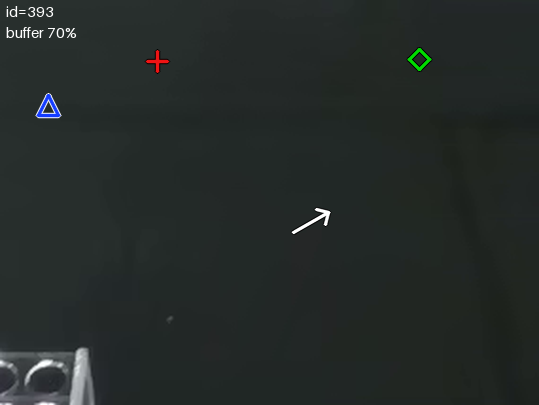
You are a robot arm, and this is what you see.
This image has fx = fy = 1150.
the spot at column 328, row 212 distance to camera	726mm
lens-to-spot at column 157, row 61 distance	836mm
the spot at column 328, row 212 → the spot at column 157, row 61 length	195mm
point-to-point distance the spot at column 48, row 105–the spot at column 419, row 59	270mm
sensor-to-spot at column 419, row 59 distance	851mm
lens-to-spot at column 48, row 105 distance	793mm
